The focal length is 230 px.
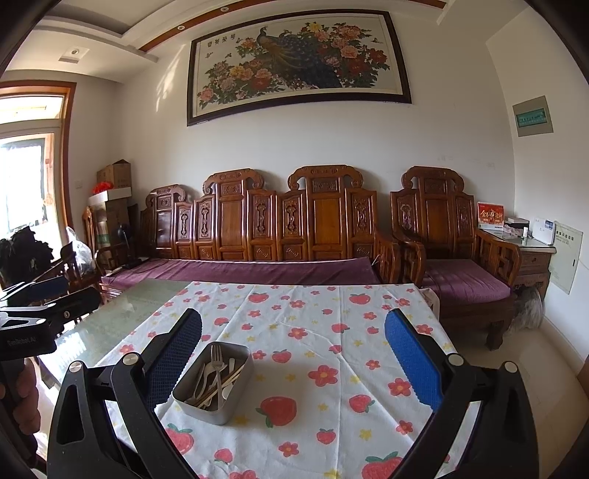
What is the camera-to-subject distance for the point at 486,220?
1.250 m

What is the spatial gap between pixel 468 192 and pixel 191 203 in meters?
2.245

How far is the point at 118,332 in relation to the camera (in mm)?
594

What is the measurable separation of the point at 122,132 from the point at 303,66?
2028 mm

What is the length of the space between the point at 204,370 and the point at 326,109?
5.469 ft

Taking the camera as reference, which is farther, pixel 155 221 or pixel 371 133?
pixel 155 221

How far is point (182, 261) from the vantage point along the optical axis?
1.698 meters

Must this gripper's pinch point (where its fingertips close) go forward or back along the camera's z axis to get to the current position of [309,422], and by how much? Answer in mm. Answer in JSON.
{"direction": "forward", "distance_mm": 212}

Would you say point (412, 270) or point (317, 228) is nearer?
point (412, 270)

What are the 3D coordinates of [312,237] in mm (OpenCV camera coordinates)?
(134, -80, 1552)

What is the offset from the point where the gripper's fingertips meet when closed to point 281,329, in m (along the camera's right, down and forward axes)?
(-0.036, 0.207, 0.530)

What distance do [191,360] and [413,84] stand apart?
81.30 inches

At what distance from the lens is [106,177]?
1.639 m

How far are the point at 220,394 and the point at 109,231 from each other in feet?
6.512

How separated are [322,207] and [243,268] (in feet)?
2.217

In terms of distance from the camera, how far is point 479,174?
1264 mm

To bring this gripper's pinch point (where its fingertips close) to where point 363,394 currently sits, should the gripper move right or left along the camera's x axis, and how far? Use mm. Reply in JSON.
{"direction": "right", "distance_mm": 148}

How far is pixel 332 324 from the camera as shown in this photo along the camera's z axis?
2.168ft

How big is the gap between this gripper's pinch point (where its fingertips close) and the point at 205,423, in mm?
413

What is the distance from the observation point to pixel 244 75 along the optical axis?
1397 millimetres

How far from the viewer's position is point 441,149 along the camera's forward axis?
1302mm

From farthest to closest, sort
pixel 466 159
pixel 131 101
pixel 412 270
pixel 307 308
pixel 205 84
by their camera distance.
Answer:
pixel 131 101, pixel 205 84, pixel 466 159, pixel 412 270, pixel 307 308

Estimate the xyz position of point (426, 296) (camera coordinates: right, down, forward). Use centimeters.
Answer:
(59.7, 21.3, 87.6)

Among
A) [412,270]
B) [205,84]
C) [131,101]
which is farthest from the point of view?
[131,101]

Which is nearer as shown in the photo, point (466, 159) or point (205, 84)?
point (466, 159)

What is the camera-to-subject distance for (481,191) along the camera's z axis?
1.296m

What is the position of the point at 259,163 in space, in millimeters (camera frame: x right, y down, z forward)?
(-251, -636, 1605)
